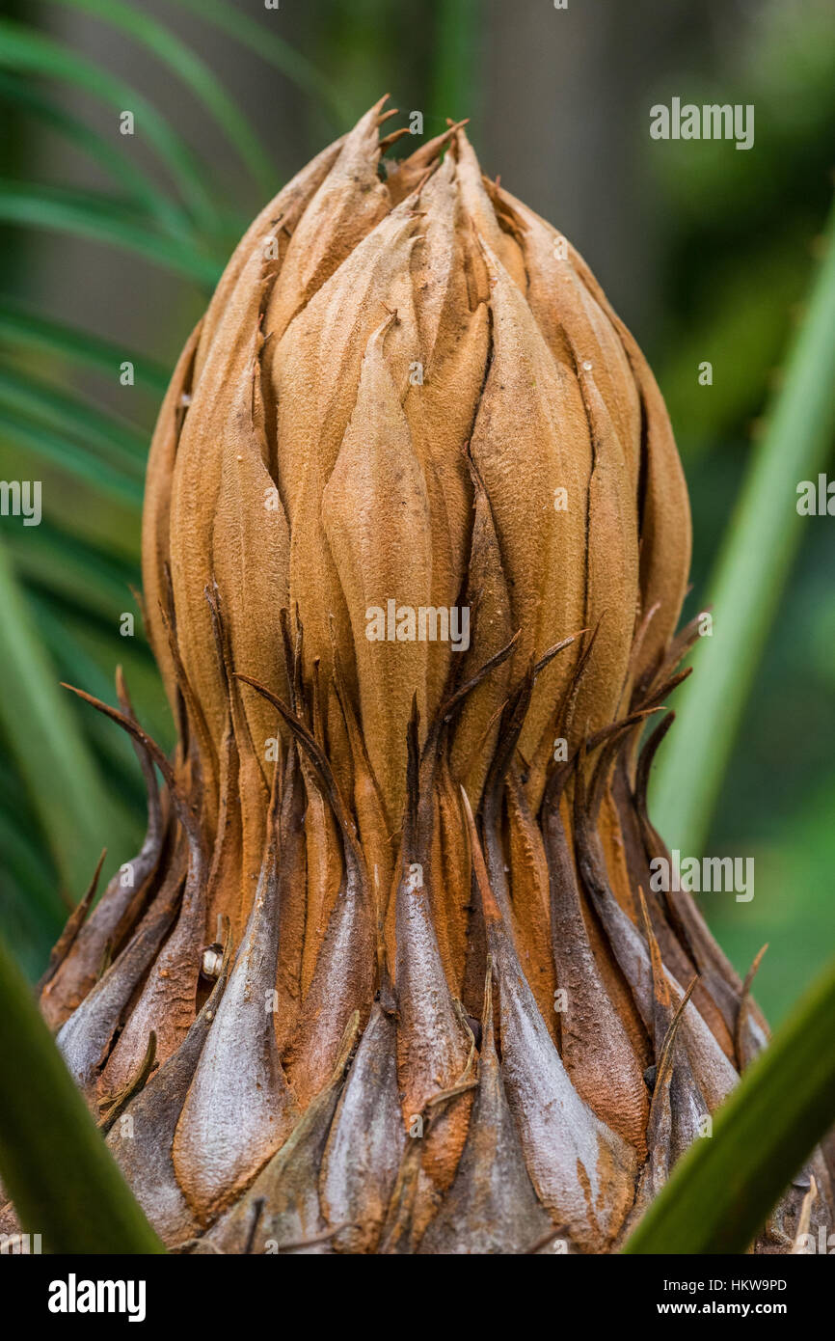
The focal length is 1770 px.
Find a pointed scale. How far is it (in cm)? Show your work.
Position in the image: (552, 1106)
Edge pixels: (468, 807), (605, 1246)
Apparent span = √((605 - 468)² + (1246 - 807)²) = 460 px
Physical span ≈ 8.5 cm
Distance from the camera = focal length · physical span / apparent span = 1770 · 8.5 / 460 = 32.7 cm
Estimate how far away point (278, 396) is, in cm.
36.0
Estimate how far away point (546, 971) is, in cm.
35.2
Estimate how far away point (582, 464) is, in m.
0.362
